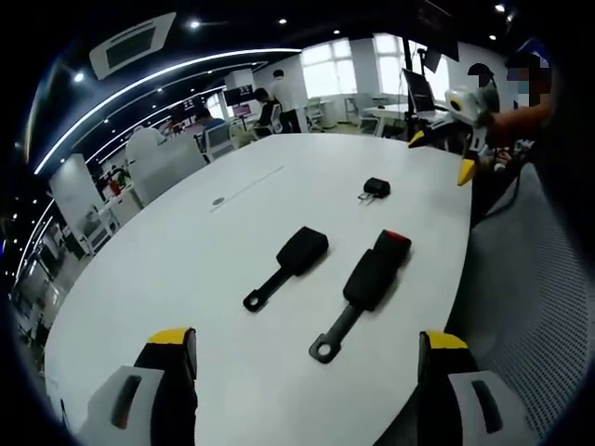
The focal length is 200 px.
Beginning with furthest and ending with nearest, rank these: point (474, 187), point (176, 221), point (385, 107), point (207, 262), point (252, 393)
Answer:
point (385, 107), point (176, 221), point (474, 187), point (207, 262), point (252, 393)

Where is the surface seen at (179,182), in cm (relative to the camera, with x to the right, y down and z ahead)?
(-67.3, -28.6, 85.7)

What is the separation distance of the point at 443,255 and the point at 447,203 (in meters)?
0.161

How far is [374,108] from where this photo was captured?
193.6cm

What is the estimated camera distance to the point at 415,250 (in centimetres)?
28.2

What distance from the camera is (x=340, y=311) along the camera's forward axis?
0.235 meters

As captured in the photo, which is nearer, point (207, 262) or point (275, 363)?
point (275, 363)

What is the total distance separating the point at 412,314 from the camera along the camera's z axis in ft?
0.688

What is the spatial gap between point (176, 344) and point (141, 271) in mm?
471

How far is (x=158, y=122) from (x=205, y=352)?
6379mm

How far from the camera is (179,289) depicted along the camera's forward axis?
0.308 metres

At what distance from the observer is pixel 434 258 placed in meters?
0.261

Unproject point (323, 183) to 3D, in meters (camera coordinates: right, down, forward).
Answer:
(0.042, -0.136, 0.490)

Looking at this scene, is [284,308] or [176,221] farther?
[176,221]

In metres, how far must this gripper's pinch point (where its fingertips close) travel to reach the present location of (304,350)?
0.118

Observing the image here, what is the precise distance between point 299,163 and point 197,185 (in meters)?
0.445

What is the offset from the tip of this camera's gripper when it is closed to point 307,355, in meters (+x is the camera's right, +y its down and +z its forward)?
(-0.004, 0.080, 0.085)

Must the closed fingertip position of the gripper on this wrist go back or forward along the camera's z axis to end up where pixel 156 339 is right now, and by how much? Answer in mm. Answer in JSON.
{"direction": "back", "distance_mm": 48}

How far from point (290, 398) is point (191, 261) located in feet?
1.066

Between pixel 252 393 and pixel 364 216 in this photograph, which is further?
pixel 364 216

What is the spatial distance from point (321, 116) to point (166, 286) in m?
4.675

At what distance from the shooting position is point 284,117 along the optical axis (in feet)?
8.540

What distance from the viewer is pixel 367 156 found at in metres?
0.594

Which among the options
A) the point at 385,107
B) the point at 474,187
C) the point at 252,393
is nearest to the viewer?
the point at 252,393

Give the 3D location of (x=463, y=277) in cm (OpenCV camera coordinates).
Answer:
(23.5, 6.1, 22.5)

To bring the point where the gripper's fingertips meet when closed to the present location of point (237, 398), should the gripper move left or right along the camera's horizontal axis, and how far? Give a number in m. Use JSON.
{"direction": "left", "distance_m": 0.086}

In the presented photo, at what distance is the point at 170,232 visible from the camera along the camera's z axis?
0.474 metres
